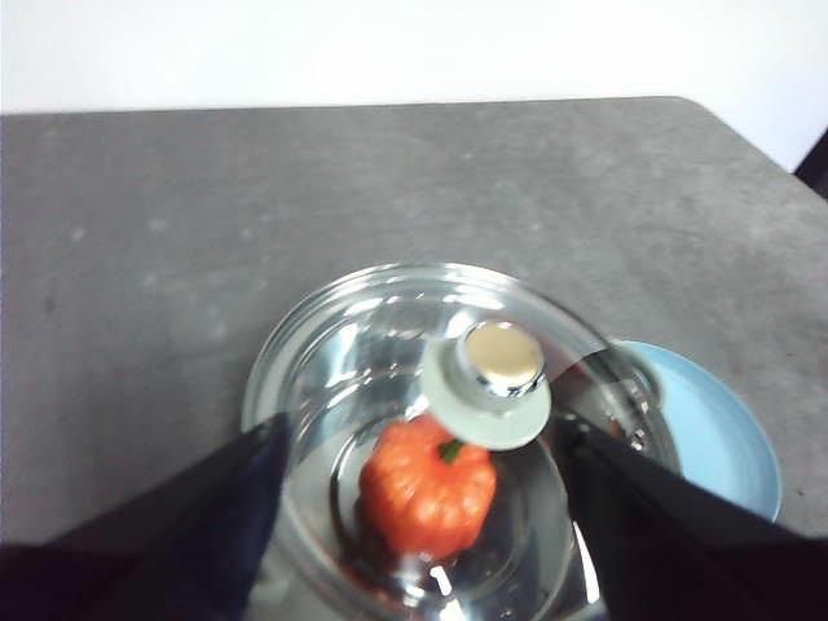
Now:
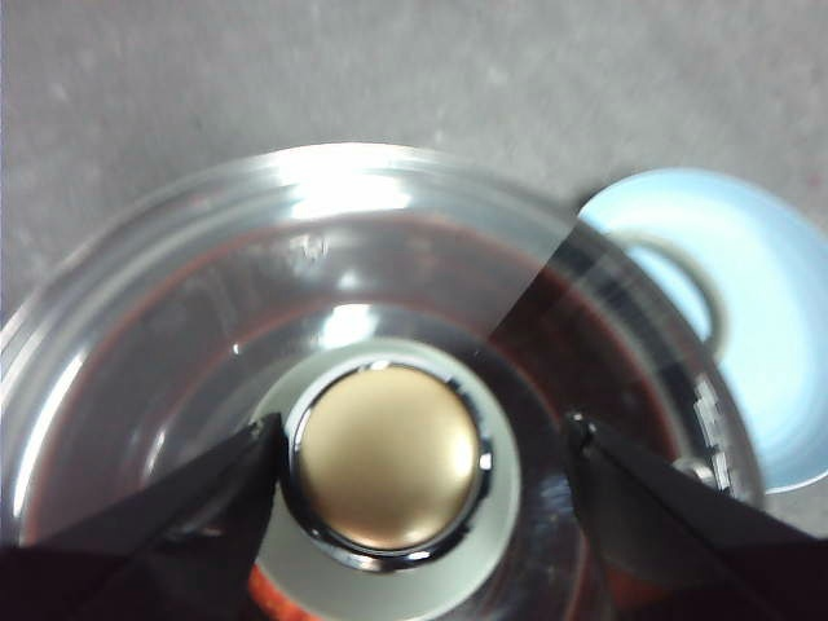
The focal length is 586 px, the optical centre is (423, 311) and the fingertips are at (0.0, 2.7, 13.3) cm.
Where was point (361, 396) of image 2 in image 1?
[493, 332]
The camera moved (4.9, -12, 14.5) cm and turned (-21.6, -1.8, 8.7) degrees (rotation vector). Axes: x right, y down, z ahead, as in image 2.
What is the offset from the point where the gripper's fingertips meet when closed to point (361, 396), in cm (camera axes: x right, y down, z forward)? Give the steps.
Match in image 1: (493, 332)
Lens distortion: small
Corrected for the turn = (493, 332) rotated by (21.6, 1.8, -8.7) degrees = (502, 90)
Shift in y = 90 - 396 = -306 px
Pixels from centre = 90 - 311 = -221 px
Depth = (focal length · move down - pixels from centre · move ahead) / shift = (586 · (-12) - (-221) · 14.5) / (-306) = (-7032 - (-3204.5)) / (-306) = -3827.5 / (-306) = 12.5 cm
Right of the camera = (x - centre x) · depth / focal length = (361 - 423) · 12.5 / 586 = -1.3 cm
Down from the camera = (y - centre y) · depth / focal length = (396 - 311) · 12.5 / 586 = 1.8 cm
From the fingertips = (right, down, depth) - fingertips = (-1.3, 1.8, 12.5) - (0.0, 2.7, 13.3) = (-1.3, -0.9, -0.8) cm
If I closed now, would that point be between the fingertips? maybe
